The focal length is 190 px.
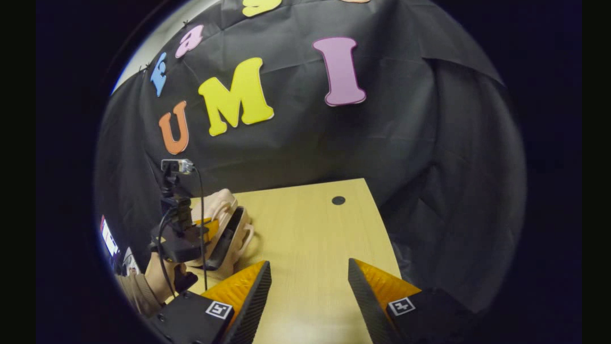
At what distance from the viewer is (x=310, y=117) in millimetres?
666

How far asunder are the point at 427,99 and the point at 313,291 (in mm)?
906

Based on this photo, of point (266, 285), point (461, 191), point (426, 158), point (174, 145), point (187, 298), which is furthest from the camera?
point (174, 145)

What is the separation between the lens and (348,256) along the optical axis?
1.511ft

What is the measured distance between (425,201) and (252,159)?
0.945m

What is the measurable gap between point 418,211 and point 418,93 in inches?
28.48

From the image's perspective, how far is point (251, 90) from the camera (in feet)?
2.080

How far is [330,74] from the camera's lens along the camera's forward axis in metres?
0.567

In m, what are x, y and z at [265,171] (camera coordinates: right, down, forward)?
(-0.183, -0.006, 0.821)

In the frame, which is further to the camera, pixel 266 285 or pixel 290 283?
pixel 290 283

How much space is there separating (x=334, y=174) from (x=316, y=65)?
0.532m

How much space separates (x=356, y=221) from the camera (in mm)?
579

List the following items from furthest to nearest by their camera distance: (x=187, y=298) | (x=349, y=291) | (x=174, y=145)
(x=174, y=145), (x=349, y=291), (x=187, y=298)

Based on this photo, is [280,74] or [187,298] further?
[280,74]

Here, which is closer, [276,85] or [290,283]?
[290,283]

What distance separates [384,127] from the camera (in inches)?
26.55

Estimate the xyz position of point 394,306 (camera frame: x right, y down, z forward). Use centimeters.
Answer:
(4.6, 7.7, 5.8)

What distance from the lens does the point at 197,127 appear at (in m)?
0.750

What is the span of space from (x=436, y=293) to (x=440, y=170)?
0.891 meters

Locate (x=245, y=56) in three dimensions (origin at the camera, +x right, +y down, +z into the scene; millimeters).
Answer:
(-248, -545, 562)

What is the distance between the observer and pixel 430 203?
800 millimetres

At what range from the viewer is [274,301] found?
0.352 m

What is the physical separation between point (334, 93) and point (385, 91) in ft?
0.699
